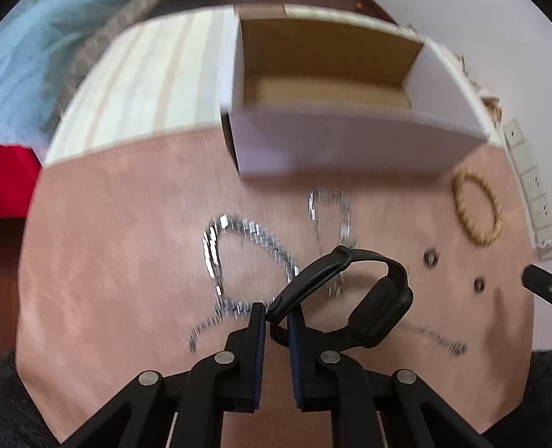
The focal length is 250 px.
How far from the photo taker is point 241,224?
0.544ft

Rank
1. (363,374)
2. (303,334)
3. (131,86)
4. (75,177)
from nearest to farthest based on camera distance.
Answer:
(363,374) → (303,334) → (75,177) → (131,86)

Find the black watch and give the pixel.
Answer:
(382, 306)

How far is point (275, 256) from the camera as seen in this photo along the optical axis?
0.526ft

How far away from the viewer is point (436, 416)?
0.039 m

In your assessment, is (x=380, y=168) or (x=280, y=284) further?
(x=380, y=168)

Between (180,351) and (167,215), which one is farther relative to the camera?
(167,215)

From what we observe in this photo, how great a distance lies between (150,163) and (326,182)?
0.139 meters

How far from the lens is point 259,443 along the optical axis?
4.73 inches

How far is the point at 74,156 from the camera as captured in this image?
18.1 cm

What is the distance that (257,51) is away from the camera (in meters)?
0.184

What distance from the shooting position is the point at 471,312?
152mm

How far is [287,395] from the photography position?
13.3cm

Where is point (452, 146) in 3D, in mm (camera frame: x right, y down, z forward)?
(129, -60, 142)

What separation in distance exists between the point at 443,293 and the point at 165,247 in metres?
0.211

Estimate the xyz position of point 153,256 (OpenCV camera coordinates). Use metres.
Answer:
(-0.086, 0.021, 0.157)

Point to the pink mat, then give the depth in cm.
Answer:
(112, 274), 15.1 cm

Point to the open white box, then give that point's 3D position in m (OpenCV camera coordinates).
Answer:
(353, 149), at (0.051, -0.050, 0.153)

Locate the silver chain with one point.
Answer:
(245,234)

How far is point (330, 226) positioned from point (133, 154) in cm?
17.1

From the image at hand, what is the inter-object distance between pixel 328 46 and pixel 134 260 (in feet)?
0.791
